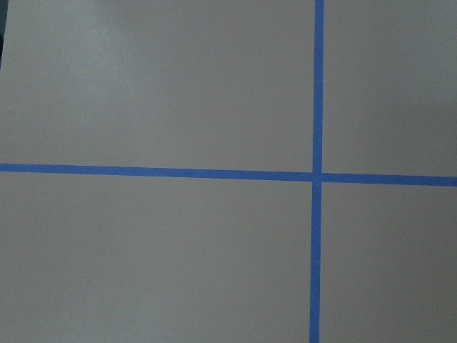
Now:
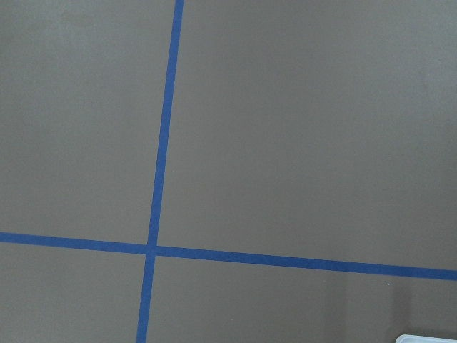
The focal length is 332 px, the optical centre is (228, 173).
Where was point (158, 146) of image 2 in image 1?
[312, 79]
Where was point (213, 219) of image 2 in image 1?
[375, 146]
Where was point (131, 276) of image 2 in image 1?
[297, 203]
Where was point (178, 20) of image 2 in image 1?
out of view
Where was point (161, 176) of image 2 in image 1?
[318, 108]
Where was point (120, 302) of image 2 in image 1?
[289, 227]
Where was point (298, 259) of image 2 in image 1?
out of view
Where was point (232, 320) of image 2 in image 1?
[401, 240]
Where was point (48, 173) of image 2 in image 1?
[209, 112]
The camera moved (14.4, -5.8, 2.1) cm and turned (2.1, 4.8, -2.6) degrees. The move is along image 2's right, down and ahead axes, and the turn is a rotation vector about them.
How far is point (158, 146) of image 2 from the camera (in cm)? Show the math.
In image 1: (312, 79)
Lens distortion: small
Corrected for the turn = (312, 79) rotated by (-2.1, -4.8, 2.6) degrees = (286, 97)
Parallax in x = 286 − 158 = 128 px
Pixels from centre = 286 − 228 = 58 px
Depth = (focal length × move right − pixels from centre × move ahead) / parallax = (332 × 14.4 − 58 × 2.1) / 128 = (4780.8 − 121.8) / 128 = 4659 / 128 = 36.4 cm
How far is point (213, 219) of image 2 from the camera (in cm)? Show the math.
In image 1: (375, 146)
Lens distortion: small
Corrected for the turn = (375, 146) rotated by (-2.1, -4.8, 2.6) degrees = (343, 165)
Parallax in x = 343 − 213 = 130 px
Pixels from centre = 343 − 228 = 115 px
Depth = (focal length × move right − pixels from centre × move ahead) / parallax = (332 × 14.4 − 115 × 2.1) / 130 = (4780.8 − 241.5) / 130 = 4539.3 / 130 = 34.9 cm
